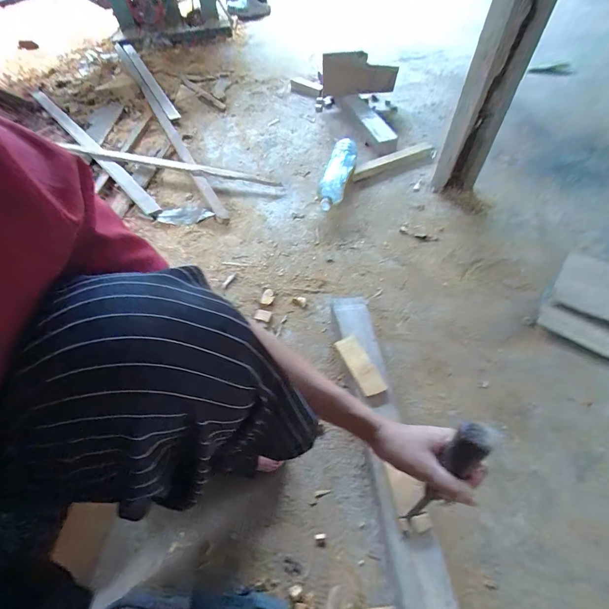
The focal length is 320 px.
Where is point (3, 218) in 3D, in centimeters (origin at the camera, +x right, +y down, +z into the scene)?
(-16.5, -4.7, 17.4)

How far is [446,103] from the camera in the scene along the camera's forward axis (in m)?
1.309

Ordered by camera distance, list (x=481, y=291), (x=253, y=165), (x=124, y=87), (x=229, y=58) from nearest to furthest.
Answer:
(x=481, y=291), (x=253, y=165), (x=124, y=87), (x=229, y=58)

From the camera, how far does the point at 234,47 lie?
5.764 feet

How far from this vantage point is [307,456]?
21.68 inches

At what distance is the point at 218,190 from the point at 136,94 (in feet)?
2.939

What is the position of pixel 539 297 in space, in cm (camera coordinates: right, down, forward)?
(52.2, -1.6, 70.3)

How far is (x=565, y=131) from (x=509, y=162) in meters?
0.340

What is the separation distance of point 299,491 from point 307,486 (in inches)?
0.60

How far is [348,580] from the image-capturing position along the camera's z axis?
451 mm

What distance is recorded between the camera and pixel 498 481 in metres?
0.517

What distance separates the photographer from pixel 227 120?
1.330 meters

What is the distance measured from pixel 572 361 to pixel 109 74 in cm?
228.3

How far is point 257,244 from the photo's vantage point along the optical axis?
0.868 metres

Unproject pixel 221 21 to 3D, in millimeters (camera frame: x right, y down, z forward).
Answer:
(-514, -1752, 1959)

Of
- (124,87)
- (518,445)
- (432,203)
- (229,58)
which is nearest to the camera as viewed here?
(518,445)

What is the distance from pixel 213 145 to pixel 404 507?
1.278 meters

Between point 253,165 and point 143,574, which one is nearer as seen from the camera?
point 143,574

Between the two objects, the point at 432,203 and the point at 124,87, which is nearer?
the point at 432,203

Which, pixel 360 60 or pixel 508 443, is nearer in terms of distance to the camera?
pixel 508 443

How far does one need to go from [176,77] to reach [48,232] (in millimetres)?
1795

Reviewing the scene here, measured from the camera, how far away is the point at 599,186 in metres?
0.958

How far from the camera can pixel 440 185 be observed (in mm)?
984
